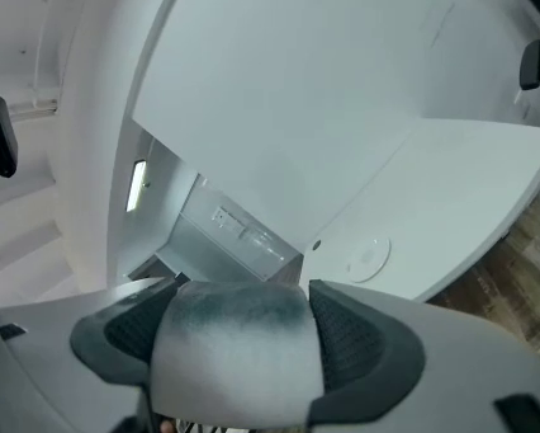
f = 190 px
> please estimate depth for the spot at pixel (301, 116)
Depth: 30.2 inches.
> Depth estimate for the spot at pixel (255, 18), please.
Looks like 23.1 inches.
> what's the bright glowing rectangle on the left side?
It's a light fixture that's switched on.
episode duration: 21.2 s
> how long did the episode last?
21.2 s
> What's the camera's distance to the spot at pixel (378, 225)?
Depth: 22.7 inches.
> How far back from the lens is the spot at pixel (364, 258)?
It's 21.0 inches away.
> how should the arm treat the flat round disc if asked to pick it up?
check it's loose, then grip the rim gently
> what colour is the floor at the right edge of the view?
The floor there is brown.
